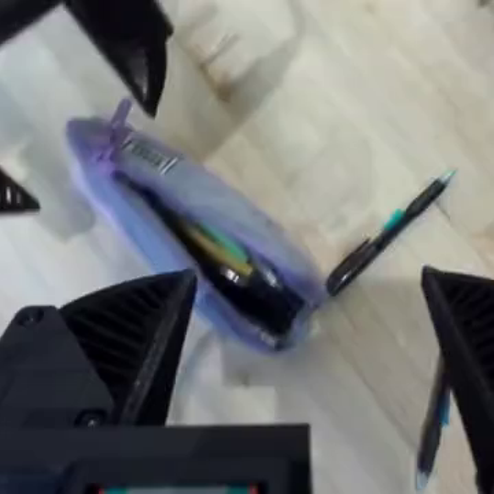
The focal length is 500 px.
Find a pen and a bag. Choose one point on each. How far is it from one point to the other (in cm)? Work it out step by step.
Pen: pixel (368, 251), depth ≈ 39.5 cm
Bag: pixel (163, 199), depth ≈ 34.4 cm
Difference across the image ≈ 15.1 cm
Depth difference = 39.5 - 34.4 = 5.1 cm
Total distance = sqrt(difference across the image^2 + depth difference^2) = sqrt(15.1^2 + 5.1^2) = 15.9 cm
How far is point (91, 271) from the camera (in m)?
0.406
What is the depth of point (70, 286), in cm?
40.5
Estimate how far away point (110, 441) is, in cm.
10.0
